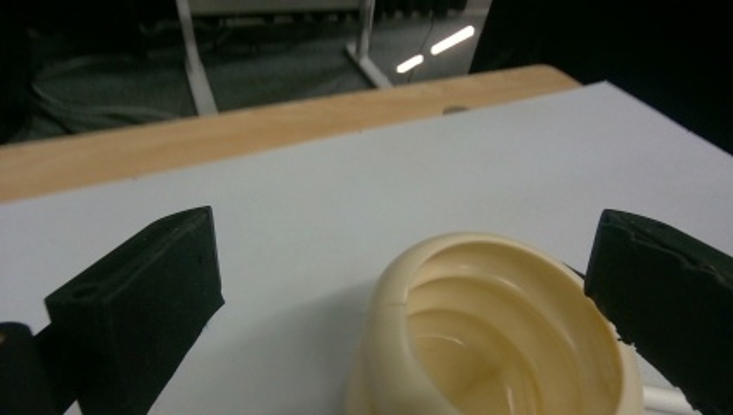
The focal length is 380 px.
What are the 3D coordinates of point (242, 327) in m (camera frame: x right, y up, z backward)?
(-0.073, -0.070, -0.220)

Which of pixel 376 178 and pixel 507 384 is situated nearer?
pixel 507 384

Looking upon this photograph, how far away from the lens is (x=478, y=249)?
164mm

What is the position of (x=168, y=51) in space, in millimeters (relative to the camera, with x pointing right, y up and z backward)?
(-894, 709, -1682)

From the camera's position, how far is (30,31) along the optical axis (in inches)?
57.71

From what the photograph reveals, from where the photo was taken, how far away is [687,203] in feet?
1.20

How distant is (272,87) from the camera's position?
5.240 ft

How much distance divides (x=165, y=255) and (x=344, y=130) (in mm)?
348

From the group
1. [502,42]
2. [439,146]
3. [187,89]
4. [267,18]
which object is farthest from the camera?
[267,18]

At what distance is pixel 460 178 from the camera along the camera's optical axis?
0.34m

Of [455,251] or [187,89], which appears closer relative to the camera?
[455,251]

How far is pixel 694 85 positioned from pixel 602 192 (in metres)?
0.64

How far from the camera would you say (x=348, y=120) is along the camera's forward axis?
1.370ft

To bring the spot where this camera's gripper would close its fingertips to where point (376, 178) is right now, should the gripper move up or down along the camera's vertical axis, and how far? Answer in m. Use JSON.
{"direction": "up", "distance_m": 0.033}

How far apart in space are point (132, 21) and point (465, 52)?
5.284 ft

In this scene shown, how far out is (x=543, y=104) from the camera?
465 millimetres

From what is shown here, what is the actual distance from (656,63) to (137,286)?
1064 mm

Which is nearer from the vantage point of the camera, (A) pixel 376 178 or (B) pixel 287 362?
(B) pixel 287 362

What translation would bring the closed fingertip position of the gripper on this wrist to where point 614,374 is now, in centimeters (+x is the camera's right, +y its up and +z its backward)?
(7.7, -5.1, -1.6)

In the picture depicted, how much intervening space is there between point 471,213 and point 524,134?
156 mm

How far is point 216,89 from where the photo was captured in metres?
1.53

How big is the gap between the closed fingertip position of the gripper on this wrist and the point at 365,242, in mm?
164

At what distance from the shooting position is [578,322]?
0.505 feet

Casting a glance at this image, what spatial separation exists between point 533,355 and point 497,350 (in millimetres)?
22

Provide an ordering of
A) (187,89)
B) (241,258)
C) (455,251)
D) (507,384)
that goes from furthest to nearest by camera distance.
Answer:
(187,89), (241,258), (507,384), (455,251)

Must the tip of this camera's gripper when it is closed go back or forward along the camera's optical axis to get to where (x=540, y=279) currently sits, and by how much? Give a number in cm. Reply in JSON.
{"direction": "forward", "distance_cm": 5.0}

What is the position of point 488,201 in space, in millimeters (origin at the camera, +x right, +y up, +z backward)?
(106, 6, -327)
